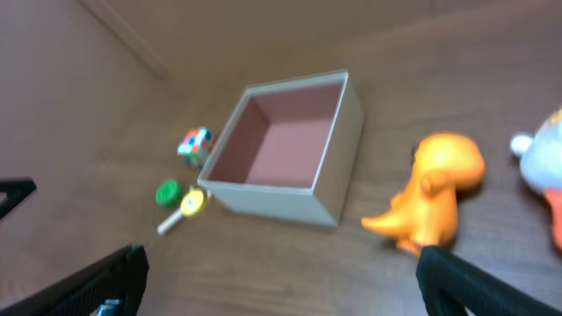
> What's the z-distance of the point at [222, 259] from the camera?
a: 9.3 inches
b: 16.8 inches
b
> Let me know the depth of the point at [475, 123].
a: 67.9 inches
b: 6.7 inches
c: 31.3 inches
d: 14.4 inches
d
> what's the real distance the point at [475, 123] to the point at [403, 263]
a: 8.2 inches
b: 17.5 inches
a
> Depth to the point at [133, 221], please.
a: 23.2 inches
b: 32.4 inches
c: 16.5 inches
d: 45.4 inches
a
